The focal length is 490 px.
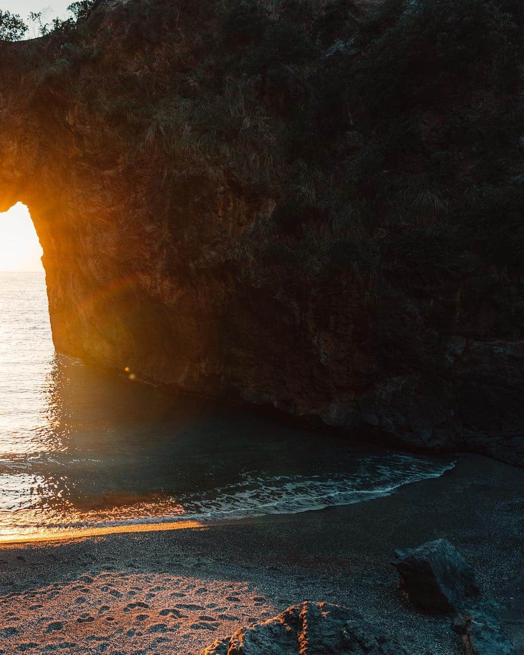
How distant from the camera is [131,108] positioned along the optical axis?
41.3 feet

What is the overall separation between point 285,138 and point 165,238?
12.8 ft

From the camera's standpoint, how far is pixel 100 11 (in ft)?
47.4

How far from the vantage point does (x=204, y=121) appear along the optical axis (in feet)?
39.3

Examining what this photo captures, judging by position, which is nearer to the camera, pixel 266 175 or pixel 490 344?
pixel 490 344

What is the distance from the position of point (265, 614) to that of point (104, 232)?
39.2 feet

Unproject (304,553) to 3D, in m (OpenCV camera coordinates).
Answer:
(0.48, 2.57, 5.53)

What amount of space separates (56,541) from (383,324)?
6863mm

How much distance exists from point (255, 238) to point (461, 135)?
482 cm

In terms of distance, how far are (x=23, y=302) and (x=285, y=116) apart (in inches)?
2054

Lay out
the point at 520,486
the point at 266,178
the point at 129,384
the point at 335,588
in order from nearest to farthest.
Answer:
1. the point at 335,588
2. the point at 520,486
3. the point at 266,178
4. the point at 129,384

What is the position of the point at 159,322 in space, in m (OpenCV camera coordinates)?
(-2.88, -0.13, 13.70)

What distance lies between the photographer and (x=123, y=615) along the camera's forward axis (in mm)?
3949

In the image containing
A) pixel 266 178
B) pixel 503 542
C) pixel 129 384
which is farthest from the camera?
pixel 129 384

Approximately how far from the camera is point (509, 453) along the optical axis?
8617mm

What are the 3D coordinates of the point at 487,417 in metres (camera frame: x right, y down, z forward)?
(4.17, 1.66, 8.99)

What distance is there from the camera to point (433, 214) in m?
9.57

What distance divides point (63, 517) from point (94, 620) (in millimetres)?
2759

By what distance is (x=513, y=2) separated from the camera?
10.7 m

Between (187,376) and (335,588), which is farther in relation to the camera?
(187,376)

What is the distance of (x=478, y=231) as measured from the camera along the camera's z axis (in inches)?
357

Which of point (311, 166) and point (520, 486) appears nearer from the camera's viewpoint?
point (520, 486)

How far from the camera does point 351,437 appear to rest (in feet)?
33.4
